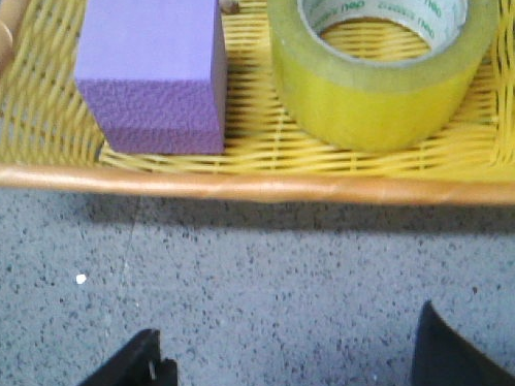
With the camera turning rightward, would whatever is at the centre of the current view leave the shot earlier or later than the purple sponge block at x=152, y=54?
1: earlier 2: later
2

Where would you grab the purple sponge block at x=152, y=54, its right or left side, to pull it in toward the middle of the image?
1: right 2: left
1

